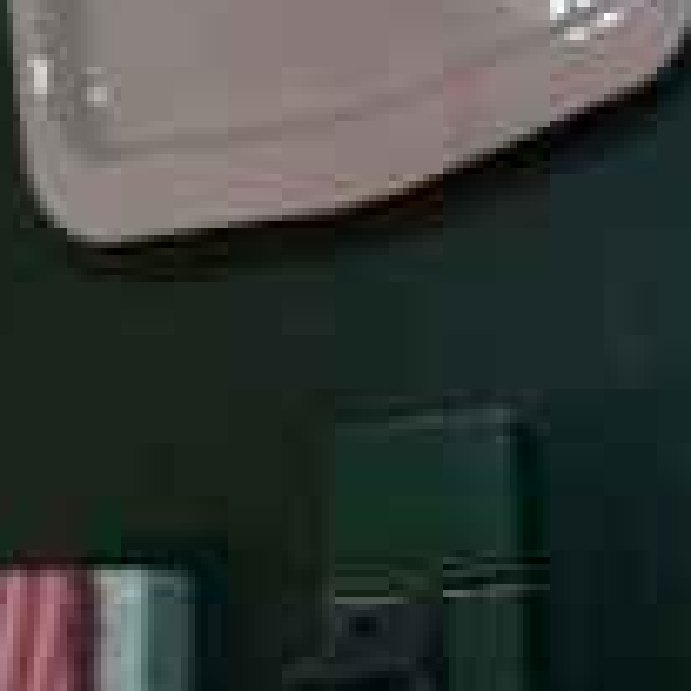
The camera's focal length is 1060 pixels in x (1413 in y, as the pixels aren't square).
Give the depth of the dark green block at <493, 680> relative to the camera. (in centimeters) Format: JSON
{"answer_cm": 17.2}
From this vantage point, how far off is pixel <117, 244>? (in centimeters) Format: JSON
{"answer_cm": 24.4}
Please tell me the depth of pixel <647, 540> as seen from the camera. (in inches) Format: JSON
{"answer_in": 7.9}
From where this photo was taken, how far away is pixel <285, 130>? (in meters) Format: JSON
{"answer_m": 0.230}
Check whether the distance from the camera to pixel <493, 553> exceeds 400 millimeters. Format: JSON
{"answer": false}
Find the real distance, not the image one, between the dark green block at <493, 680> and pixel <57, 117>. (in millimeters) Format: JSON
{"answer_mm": 134}
